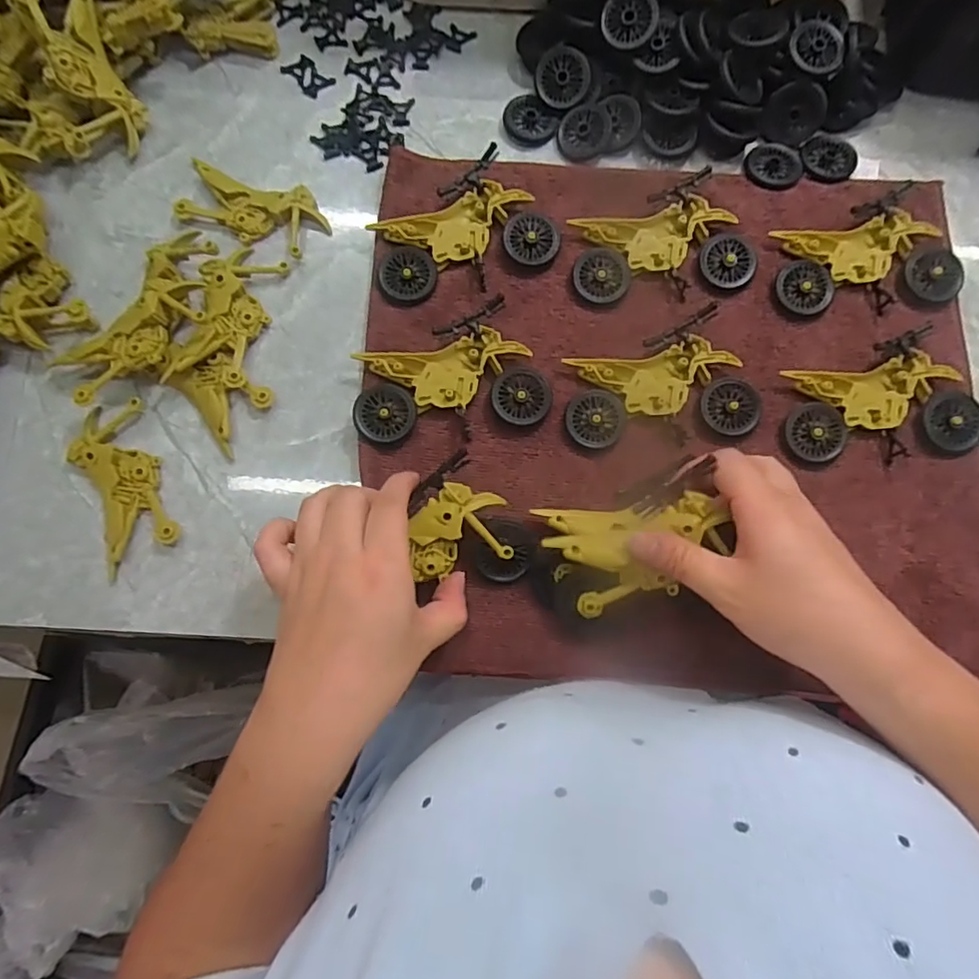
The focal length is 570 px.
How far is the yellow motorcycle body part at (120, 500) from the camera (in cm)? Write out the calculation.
Edge pixels: (128, 402), (173, 545)
True size ≈ 9.1 cm
Size in the image = √((173 - 128)² + (545 - 402)²) = 150 px
Depth = focal length · true size / size in the image = 570 · 9.1 / 150 = 34.6 cm
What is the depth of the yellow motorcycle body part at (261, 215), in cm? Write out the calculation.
Edge pixels: (173, 207), (331, 233)
True size ≈ 10.7 cm
Size in the image = √((331 - 173)² + (233 - 207)²) = 160 px
Depth = focal length · true size / size in the image = 570 · 10.7 / 160 = 38.1 cm
